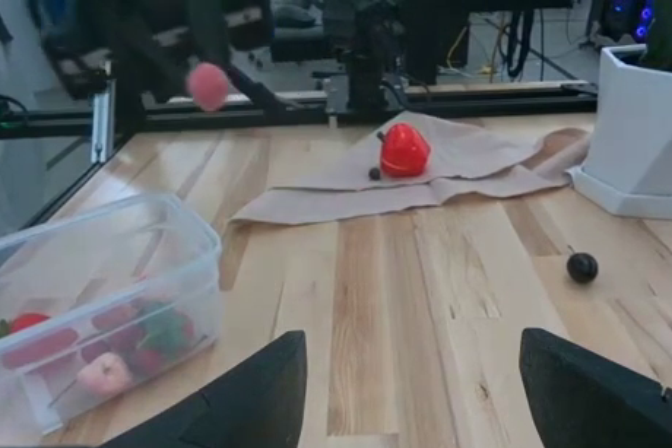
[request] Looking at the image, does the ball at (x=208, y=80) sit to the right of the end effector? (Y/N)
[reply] N
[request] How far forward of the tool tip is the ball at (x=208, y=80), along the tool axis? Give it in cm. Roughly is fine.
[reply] Approx. 28 centimeters.
